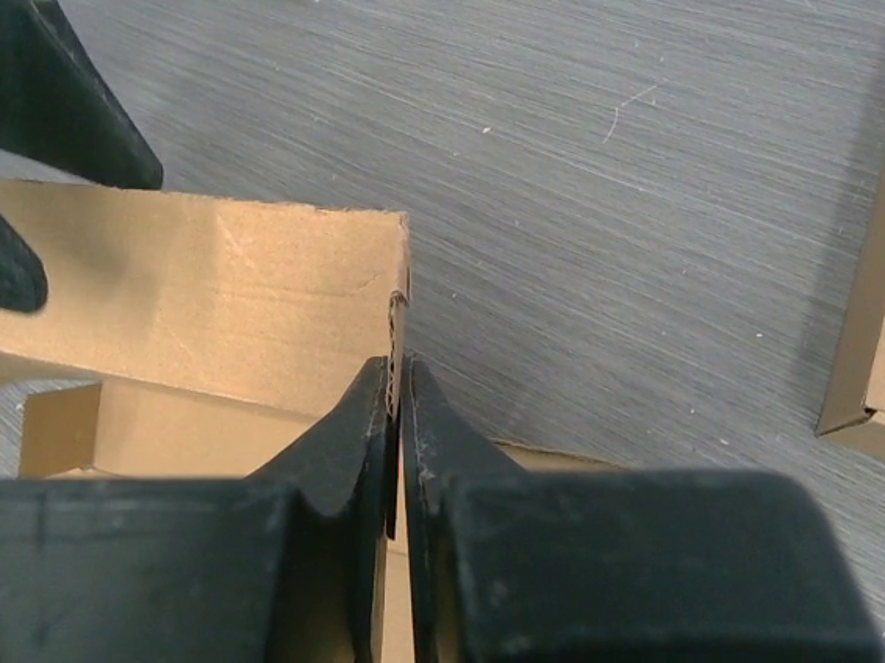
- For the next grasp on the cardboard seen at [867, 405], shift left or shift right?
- right
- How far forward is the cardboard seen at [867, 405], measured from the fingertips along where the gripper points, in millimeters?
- 50 millimeters
